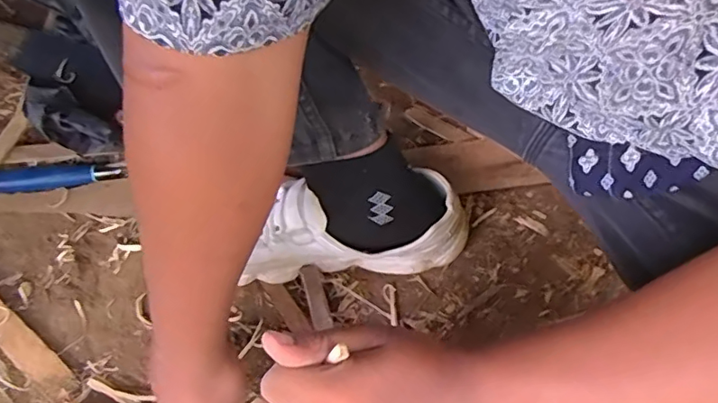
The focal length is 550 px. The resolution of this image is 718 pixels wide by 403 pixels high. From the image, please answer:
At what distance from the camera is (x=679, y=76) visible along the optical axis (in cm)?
22.0

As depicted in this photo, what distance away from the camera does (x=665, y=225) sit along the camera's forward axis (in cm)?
31.0

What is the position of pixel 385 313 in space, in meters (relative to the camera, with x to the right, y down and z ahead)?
(0.026, 0.110, 0.537)

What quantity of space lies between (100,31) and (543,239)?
1.462ft

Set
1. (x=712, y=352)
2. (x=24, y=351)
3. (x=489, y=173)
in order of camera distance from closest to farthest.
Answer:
(x=712, y=352), (x=24, y=351), (x=489, y=173)

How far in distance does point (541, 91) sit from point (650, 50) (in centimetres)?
7.2

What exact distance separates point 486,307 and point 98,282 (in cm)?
39.5

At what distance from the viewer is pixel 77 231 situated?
1.902 ft

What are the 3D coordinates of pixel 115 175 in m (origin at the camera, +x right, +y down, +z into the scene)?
(-0.274, -0.029, 0.606)

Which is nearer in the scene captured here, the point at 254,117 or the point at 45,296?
the point at 254,117

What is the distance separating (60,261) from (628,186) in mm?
532

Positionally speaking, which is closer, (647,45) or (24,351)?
(647,45)

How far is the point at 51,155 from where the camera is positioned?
0.614m

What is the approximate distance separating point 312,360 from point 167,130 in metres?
0.138

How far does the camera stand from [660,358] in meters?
0.240

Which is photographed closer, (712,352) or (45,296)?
(712,352)

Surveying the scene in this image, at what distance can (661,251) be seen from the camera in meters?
0.314

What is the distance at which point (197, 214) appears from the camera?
265 millimetres

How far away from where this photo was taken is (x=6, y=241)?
1.872 feet

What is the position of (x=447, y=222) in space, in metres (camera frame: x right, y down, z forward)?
(0.080, 0.019, 0.501)

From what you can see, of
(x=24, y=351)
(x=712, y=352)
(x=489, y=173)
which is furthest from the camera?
(x=489, y=173)

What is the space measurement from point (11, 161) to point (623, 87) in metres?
0.616

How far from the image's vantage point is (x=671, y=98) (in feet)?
0.744
